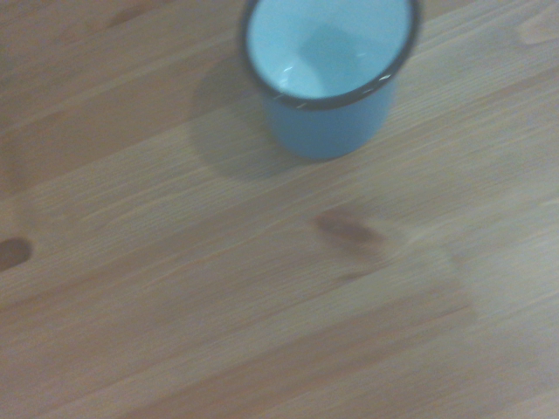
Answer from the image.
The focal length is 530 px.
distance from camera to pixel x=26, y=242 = 34.2cm.
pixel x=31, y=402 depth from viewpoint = 31.3cm.
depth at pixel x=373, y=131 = 32.2cm.
